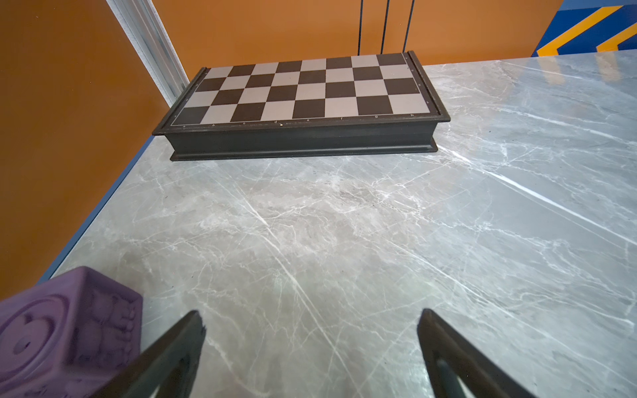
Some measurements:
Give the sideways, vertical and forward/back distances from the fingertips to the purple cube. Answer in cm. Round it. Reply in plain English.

I'd say 13 centimetres to the left, 2 centimetres down and 2 centimetres forward.

